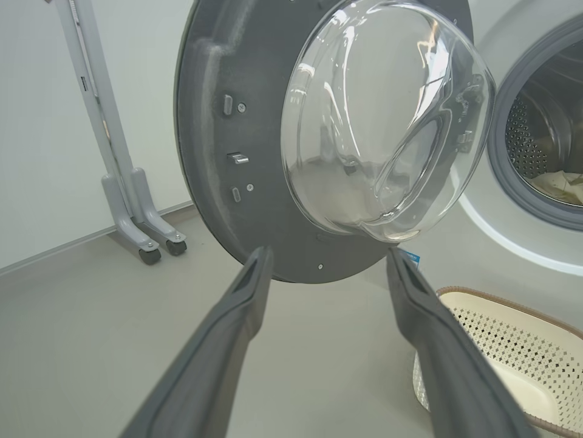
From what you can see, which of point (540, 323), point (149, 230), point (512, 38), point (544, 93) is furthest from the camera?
point (149, 230)

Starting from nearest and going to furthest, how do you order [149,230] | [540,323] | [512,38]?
1. [512,38]
2. [540,323]
3. [149,230]

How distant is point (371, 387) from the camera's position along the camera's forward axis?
54.0 centimetres

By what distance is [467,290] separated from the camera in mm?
547

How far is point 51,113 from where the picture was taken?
2.589 ft

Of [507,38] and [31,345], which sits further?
[31,345]

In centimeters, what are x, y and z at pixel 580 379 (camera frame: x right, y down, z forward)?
(48.5, 27.2, 43.1)

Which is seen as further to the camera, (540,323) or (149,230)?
(149,230)

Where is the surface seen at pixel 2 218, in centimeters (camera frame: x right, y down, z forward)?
(-73.4, -0.3, 81.1)

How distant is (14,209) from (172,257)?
0.40m

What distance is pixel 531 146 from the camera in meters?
0.64

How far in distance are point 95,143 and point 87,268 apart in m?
0.36

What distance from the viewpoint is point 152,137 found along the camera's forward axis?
934mm

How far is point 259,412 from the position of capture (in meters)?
0.53

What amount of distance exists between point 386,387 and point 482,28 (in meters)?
0.63

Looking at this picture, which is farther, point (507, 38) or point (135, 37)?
point (135, 37)

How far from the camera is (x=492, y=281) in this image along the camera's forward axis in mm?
552

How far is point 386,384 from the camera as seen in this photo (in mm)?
543

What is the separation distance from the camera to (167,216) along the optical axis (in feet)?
3.64

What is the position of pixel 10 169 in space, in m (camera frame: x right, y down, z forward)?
(-0.695, -0.123, 0.785)

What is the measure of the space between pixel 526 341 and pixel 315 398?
40.9 cm

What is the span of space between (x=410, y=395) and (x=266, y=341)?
0.30m

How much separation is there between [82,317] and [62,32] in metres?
0.69
